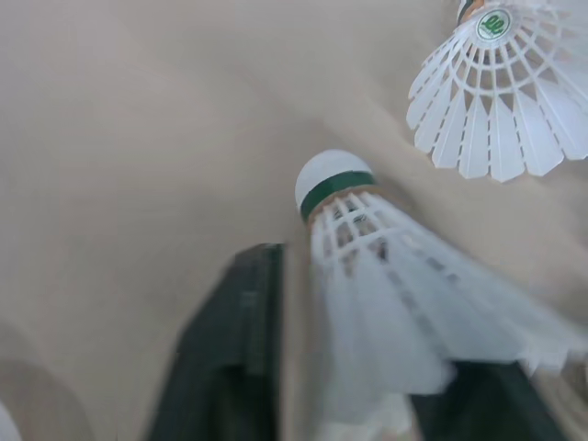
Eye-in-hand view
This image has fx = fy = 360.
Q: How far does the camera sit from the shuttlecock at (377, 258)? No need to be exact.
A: 8 centimetres
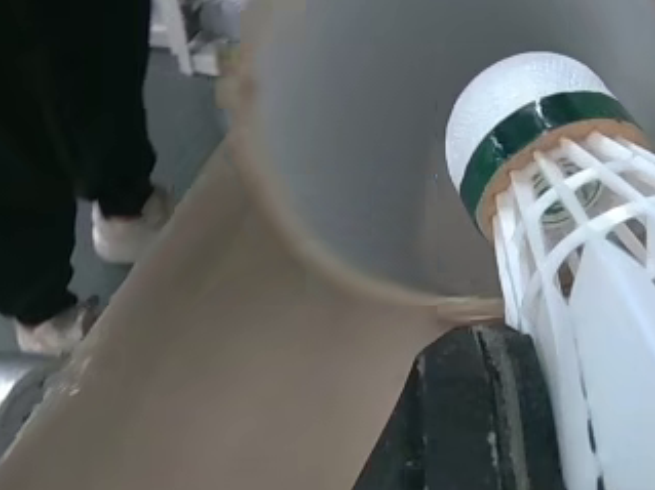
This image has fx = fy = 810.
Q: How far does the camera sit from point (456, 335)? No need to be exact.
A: 8 centimetres
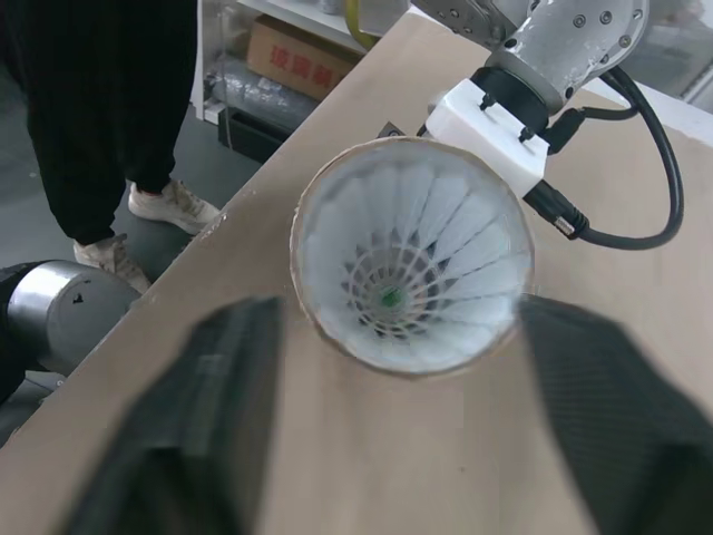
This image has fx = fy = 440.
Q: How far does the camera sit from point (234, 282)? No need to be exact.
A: 25 centimetres
